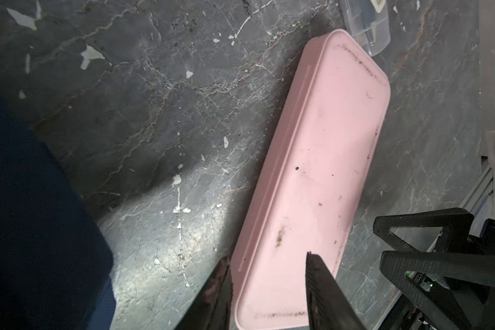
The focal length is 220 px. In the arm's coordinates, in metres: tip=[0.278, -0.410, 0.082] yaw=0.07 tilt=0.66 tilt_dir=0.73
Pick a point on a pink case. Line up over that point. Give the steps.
Pink case: at (313, 176)
Spot straight below the gripper: (217, 220)
Offset right in the picture ≈ 0.059 m
Offset up in the picture ≈ 0.028 m
Picture right, in the arm's axes = (cos(yaw), sin(yaw)) = (cos(0.07), sin(0.07)) = (0.998, 0.070)
Picture up, in the arm's axes = (-sin(yaw), cos(yaw)) = (-0.070, 0.998)
Move = offset right × picture right + offset up × picture up = 0.059 × (0.998, 0.070) + 0.028 × (-0.070, 0.998) = (0.057, 0.032) m
Goal = tip + move = (0.278, -0.410) + (0.057, 0.032) = (0.335, -0.378) m
Distance to move = √(0.057² + 0.032²) = 0.065 m
Lined up before moving (within 0.02 m)? 0.065 ≥ 0.02, so no
